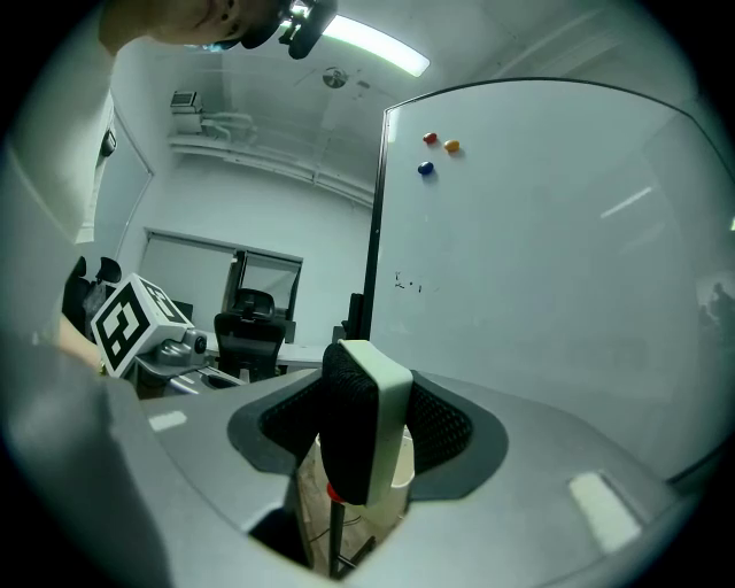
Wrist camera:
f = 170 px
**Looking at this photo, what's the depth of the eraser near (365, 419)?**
About 0.08 meters.

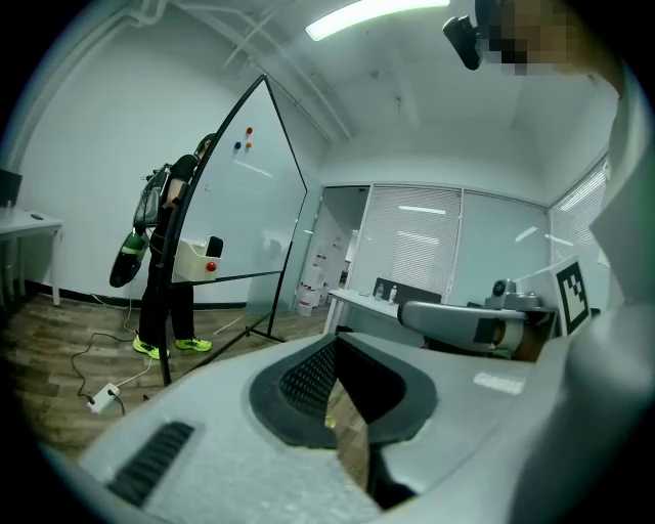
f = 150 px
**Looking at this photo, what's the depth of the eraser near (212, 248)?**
About 0.44 meters.

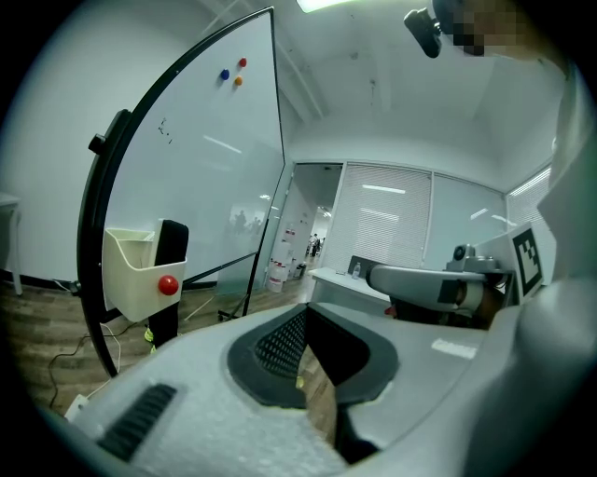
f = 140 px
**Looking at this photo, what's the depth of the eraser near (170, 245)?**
About 0.18 meters.

